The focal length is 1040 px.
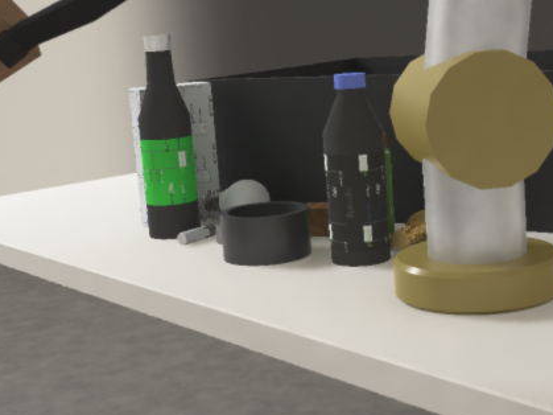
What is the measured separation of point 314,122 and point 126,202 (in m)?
0.366

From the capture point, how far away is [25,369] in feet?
9.195

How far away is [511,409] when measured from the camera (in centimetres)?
65.1

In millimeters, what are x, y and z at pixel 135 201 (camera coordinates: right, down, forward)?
(-198, -9, 1485)

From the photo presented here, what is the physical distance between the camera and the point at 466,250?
2.762 feet

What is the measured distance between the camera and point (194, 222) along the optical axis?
1219 millimetres

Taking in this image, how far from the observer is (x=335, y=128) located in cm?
99.5

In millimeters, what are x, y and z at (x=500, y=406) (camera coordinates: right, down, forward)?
(142, 126, 658)

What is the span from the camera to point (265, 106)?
4.180ft

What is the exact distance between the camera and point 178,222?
120.7 cm

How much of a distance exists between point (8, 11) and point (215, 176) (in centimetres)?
53.4

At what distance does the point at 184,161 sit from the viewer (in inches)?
47.26

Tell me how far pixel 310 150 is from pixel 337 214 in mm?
249

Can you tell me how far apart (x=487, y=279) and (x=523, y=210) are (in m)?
0.080
